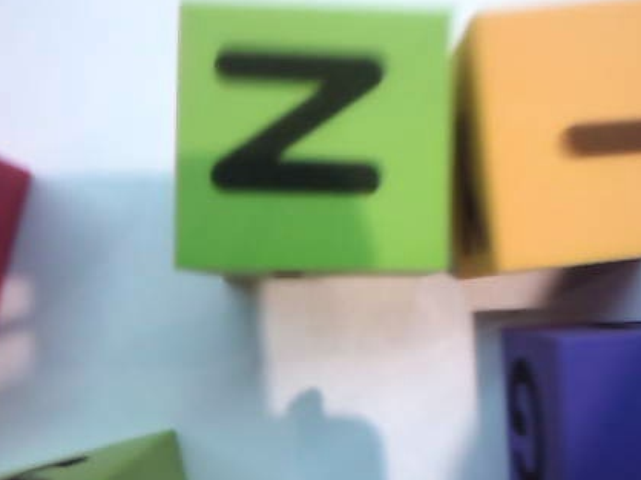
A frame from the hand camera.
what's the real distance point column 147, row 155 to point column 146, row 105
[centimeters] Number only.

1.3

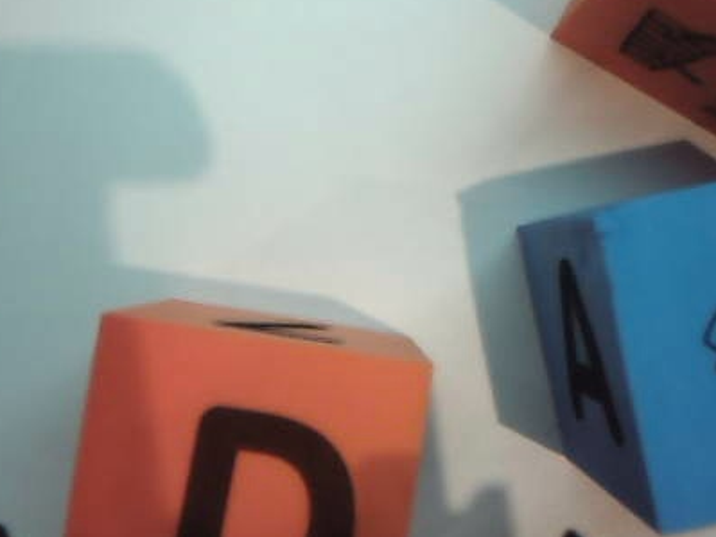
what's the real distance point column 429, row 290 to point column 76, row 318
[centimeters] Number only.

7.4

